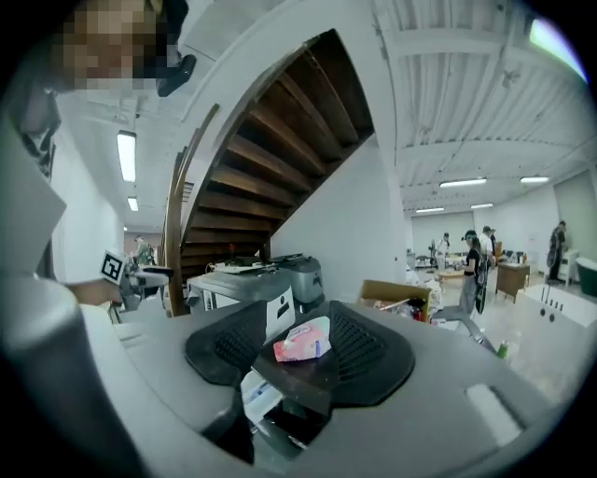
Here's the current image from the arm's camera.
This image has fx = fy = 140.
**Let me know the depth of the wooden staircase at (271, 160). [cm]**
115.6 centimeters

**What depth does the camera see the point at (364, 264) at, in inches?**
58.0 inches

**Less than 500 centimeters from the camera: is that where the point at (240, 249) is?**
yes

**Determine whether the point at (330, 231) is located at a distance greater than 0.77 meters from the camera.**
yes

